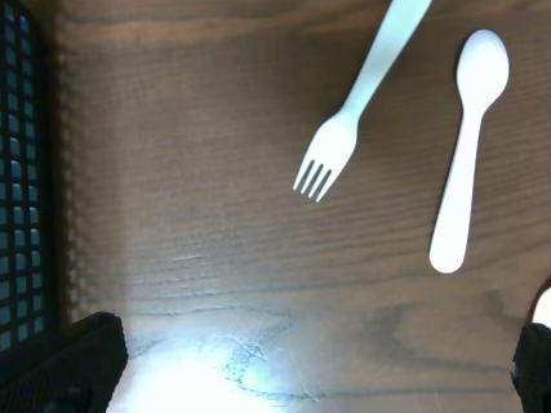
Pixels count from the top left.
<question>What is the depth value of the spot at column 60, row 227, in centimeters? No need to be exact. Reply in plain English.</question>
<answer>It's roughly 27 centimeters from the lens.</answer>
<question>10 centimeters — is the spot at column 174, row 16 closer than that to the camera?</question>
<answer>No.</answer>
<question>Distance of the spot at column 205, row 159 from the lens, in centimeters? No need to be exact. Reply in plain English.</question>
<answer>The spot at column 205, row 159 sits about 27 centimeters away.</answer>
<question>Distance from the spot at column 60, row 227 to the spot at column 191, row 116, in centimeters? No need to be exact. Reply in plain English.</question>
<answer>About 11 centimeters, straight-line.</answer>
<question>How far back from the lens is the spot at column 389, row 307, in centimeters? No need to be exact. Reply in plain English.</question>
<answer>Roughly 26 centimeters.</answer>
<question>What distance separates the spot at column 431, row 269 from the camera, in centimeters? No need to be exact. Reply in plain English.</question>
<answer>26 centimeters from the camera.</answer>
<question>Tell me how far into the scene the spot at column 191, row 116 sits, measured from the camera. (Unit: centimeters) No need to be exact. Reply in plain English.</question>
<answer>It's 27 centimeters away.</answer>
